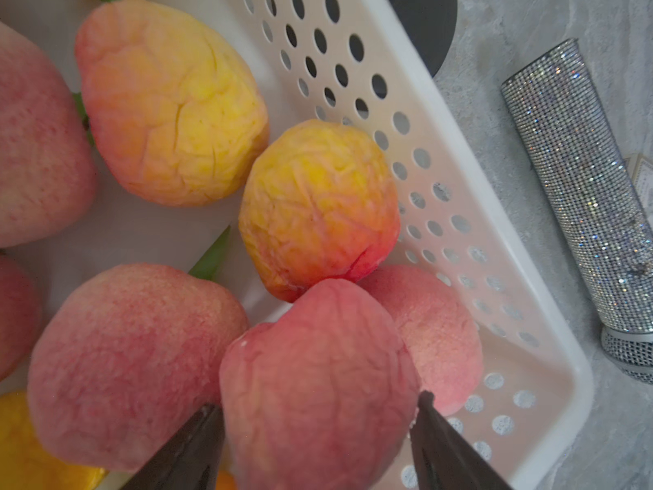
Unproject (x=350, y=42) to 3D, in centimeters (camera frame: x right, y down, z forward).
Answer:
(0.8, -6.6, 9.8)

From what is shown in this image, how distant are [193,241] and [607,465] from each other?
350 millimetres

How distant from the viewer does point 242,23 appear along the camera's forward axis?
0.14 meters

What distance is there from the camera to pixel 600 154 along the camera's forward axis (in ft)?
0.57

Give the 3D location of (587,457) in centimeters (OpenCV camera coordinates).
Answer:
(20.6, 15.7, 21.5)

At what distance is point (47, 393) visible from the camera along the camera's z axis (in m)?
0.08

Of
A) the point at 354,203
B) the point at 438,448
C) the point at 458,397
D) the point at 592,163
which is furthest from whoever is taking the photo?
the point at 592,163

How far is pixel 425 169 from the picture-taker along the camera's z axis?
103 mm

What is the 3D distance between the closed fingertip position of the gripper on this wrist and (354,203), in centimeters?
6.8

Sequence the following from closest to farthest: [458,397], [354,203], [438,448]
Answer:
[438,448] < [354,203] < [458,397]

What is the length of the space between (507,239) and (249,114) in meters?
0.10

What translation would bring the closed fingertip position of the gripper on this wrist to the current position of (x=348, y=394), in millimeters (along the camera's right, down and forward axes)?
(8, -17, -23)

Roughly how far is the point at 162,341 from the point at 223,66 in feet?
0.29

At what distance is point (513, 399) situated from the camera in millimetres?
127

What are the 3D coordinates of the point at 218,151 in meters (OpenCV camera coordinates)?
(-0.039, -0.031, 0.098)

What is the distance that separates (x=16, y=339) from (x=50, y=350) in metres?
0.04

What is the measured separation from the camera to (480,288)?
0.403 ft

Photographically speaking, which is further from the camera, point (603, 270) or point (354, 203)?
point (603, 270)

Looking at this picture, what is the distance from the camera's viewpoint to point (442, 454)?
6.6 centimetres

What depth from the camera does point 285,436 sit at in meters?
0.07

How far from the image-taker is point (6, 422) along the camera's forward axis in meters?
0.09

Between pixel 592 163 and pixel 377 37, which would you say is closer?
pixel 377 37

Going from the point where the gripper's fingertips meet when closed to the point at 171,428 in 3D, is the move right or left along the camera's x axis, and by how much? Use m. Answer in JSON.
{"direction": "left", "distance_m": 0.047}

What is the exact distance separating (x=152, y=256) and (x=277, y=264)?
0.244ft

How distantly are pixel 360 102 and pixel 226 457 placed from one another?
0.13 m

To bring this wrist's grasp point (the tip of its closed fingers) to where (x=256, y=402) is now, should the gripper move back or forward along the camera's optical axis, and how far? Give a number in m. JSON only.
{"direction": "back", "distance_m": 0.023}

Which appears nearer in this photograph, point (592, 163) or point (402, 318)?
point (402, 318)
